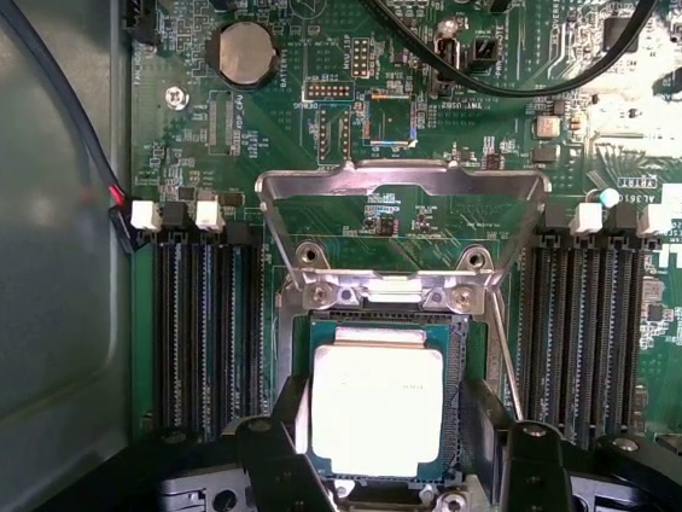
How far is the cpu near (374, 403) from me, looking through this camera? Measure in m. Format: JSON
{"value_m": 0.14}
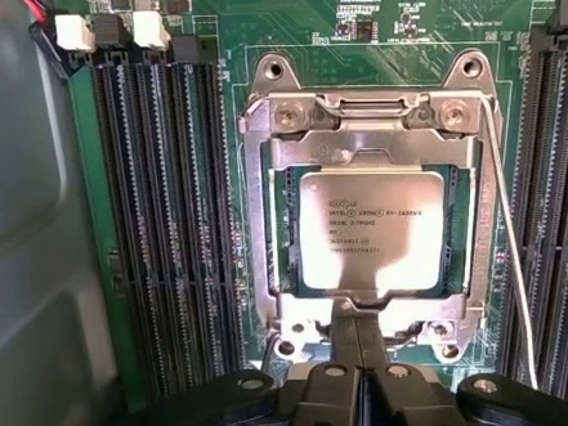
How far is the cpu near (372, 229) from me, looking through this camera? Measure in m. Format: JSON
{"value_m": 0.15}
